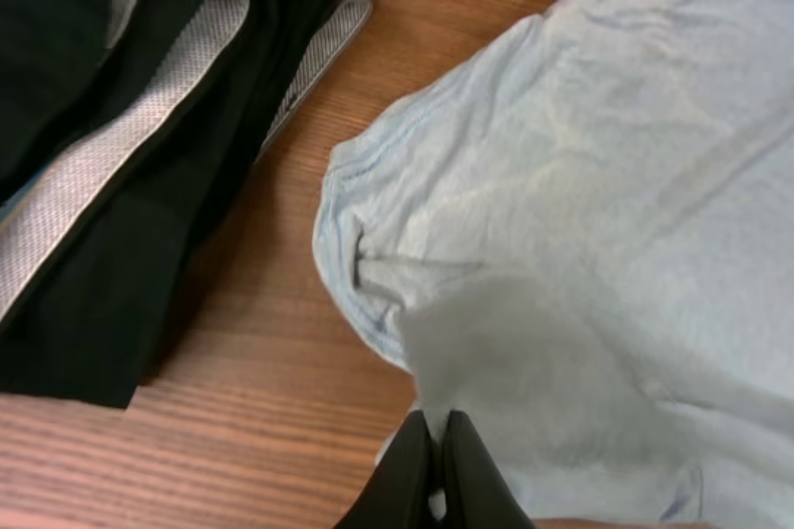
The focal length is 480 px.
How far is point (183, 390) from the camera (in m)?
0.24
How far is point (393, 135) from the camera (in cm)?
26.2
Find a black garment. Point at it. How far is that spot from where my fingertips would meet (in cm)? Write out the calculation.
Where the fingertips would meet: pixel (437, 434), depth ≈ 9.5 cm
Black garment: pixel (69, 346), depth ≈ 18.5 cm
Forward = object depth − fingertip depth = 18.5 − 9.5 = 9.0 cm
Right of the fingertips ≈ -14.5 cm
Down from the fingertips ≈ -0.2 cm
Straight-line distance = √(forward² + right² + down²) = √(9.0² + (-14.5)² + (-0.2)²) = 17.1 cm
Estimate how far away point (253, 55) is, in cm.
20.0
